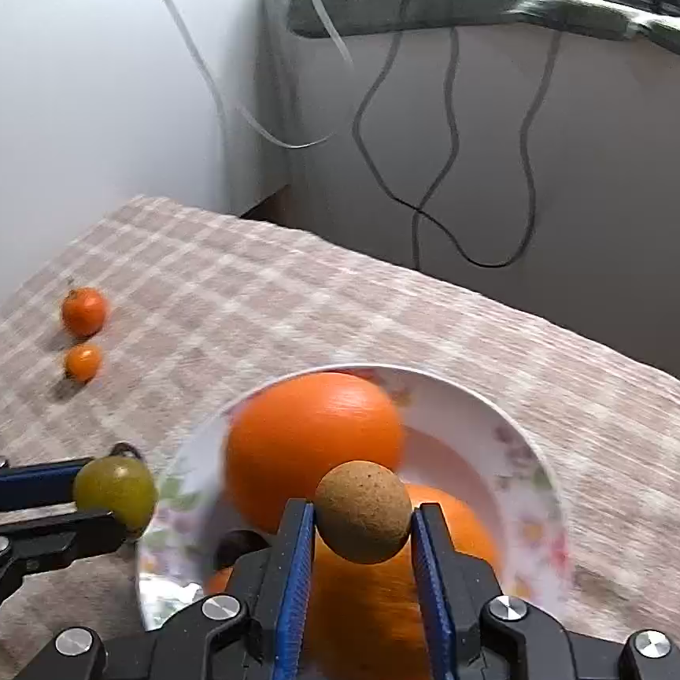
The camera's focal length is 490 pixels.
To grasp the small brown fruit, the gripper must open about 0.026 m.
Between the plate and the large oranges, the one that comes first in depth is the large oranges.
